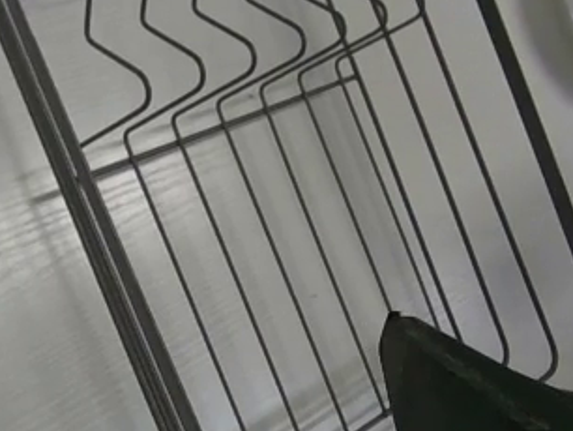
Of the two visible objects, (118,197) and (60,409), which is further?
(118,197)

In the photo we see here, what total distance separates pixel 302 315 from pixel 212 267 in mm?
65

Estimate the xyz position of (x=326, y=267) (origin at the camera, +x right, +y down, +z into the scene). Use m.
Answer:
(0.024, 0.032, 0.453)

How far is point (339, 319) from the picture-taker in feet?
1.490

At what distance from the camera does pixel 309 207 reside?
17.86 inches

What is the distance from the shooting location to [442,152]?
526 mm

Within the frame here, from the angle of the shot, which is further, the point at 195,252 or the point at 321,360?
the point at 321,360

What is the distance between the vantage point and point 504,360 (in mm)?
532

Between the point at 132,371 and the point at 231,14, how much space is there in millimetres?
218

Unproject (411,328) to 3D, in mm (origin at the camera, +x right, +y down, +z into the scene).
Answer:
(22, 20, 134)

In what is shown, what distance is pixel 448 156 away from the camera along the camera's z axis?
1.735 ft

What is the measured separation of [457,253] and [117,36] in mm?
273

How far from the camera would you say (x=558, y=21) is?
0.624 meters

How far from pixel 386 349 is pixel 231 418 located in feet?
0.895

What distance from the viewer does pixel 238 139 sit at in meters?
0.432

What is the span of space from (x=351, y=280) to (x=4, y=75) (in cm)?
23.7

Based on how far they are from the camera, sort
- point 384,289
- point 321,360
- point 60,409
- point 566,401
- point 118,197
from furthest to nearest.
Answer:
point 384,289, point 321,360, point 118,197, point 60,409, point 566,401

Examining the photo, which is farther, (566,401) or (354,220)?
(354,220)

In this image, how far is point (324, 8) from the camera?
0.484 meters

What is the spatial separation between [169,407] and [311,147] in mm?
186

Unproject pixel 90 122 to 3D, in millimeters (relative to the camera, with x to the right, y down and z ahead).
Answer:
(-103, -49, 379)

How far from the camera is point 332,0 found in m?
0.489

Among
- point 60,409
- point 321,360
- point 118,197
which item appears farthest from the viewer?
point 321,360
